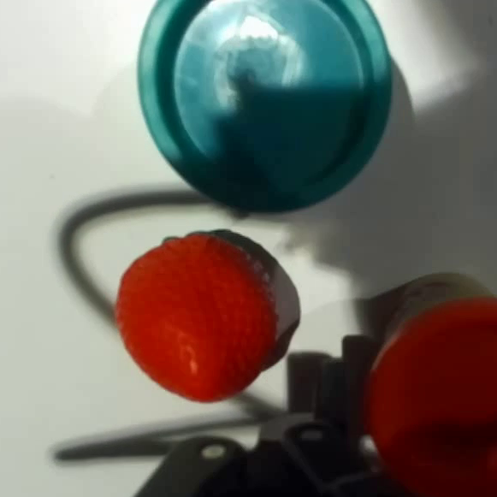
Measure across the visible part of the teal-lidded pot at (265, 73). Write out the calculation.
True span ≈ 5.0 cm
Edges: (142, 106), (389, 106)
Span in pixels = 389 - 142 = 247 px
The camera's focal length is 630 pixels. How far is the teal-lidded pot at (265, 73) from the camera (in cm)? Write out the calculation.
Depth = focal length × true span / span in pixels = 630 × 5.0 / 247 = 12.8 cm
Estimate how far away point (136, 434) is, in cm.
21.7
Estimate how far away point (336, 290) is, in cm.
19.8
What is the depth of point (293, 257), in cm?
19.5
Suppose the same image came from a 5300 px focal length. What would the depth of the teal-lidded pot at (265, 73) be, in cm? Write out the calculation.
Depth = focal length × true span / span in pixels = 5300 × 5.0 / 247 = 107.3 cm
